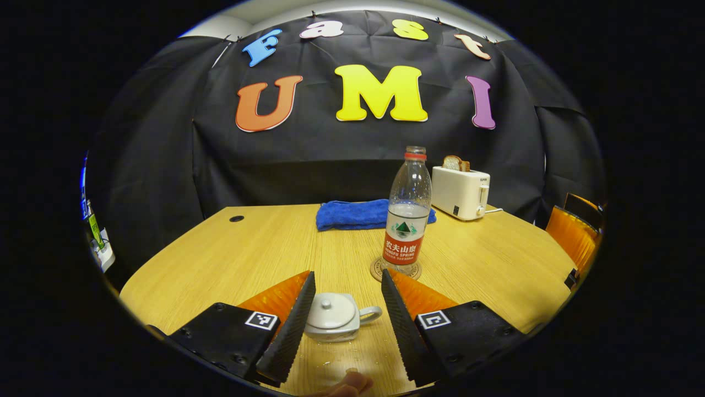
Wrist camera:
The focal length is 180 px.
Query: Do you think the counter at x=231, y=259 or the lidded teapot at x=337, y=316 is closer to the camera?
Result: lidded teapot
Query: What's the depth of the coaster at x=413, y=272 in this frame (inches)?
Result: 9.9
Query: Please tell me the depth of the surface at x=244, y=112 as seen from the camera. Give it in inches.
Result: 20.8
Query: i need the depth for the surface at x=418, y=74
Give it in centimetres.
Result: 47.3
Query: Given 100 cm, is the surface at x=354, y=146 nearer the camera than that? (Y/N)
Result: Y.
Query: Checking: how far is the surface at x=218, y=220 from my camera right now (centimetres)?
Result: 45.3
